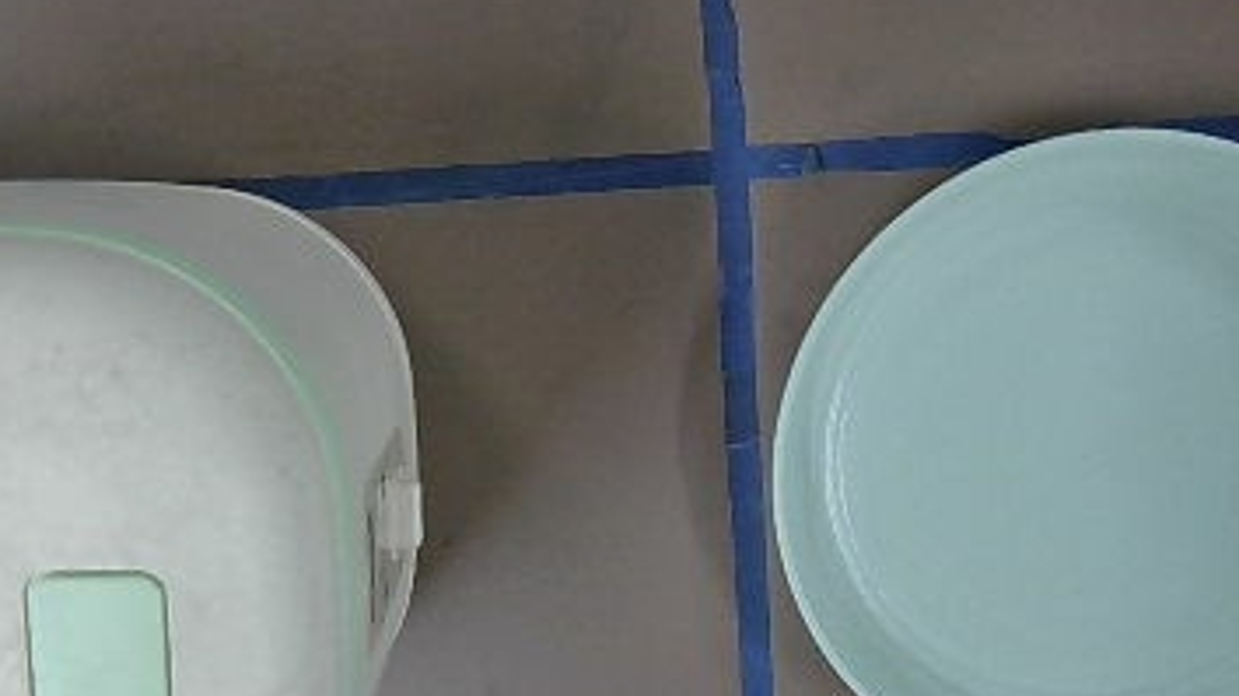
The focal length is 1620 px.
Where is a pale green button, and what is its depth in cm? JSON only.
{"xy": [96, 617], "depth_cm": 30.6}
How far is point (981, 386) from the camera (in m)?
0.479
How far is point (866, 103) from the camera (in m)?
0.472
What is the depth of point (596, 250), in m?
0.479
